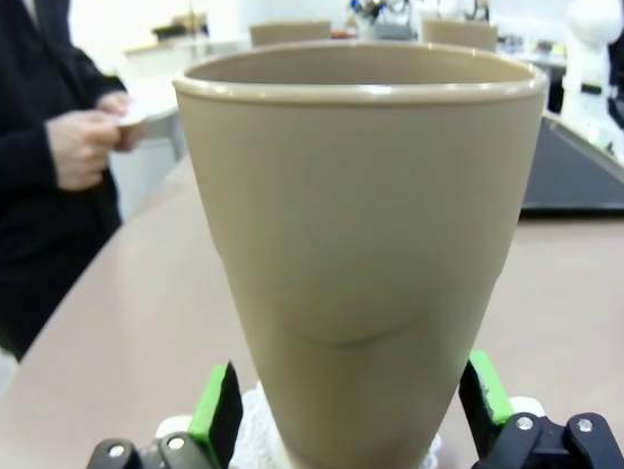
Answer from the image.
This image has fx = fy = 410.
measured depth of pixel (390, 356) (centimeters): 8.6
pixel (216, 141) observed depth (centimeters): 6.6
pixel (191, 46) z distance from camera (centimeters): 329.9
